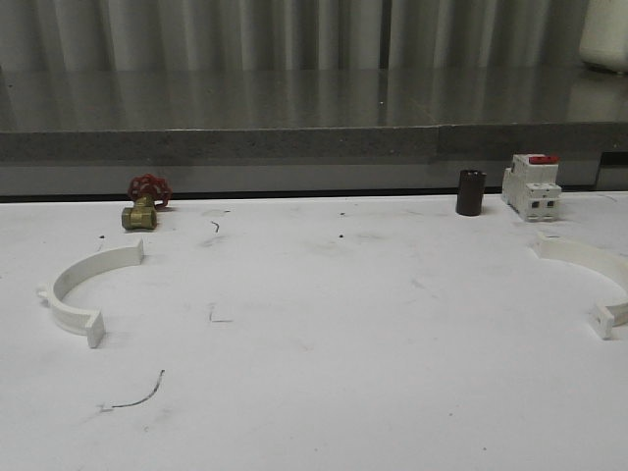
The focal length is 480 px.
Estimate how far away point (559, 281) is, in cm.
45.6
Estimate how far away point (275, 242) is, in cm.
54.0
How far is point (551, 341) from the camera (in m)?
0.37
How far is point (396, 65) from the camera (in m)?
1.21
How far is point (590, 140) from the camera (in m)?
0.63
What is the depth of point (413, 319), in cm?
40.4
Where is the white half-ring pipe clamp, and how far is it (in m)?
(69, 316), 0.387 m
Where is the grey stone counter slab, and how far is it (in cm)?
(47, 115), 128.4 cm
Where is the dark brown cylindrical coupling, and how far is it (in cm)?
(470, 183), 57.6 cm
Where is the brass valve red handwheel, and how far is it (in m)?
(148, 191), 0.600 m
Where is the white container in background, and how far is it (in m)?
(603, 43), 1.017 m
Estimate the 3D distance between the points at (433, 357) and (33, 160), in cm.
56.3
